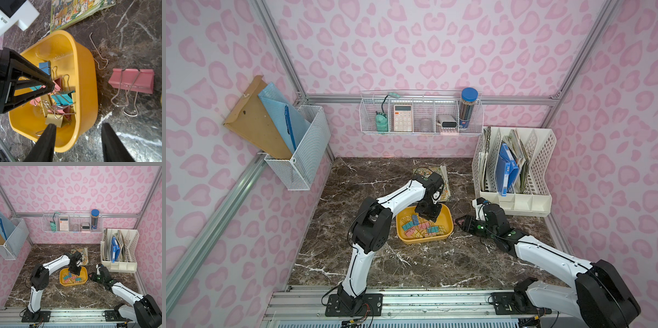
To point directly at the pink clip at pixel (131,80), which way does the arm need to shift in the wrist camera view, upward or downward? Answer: up
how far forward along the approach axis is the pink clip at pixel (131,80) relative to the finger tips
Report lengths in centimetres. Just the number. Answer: 5.5
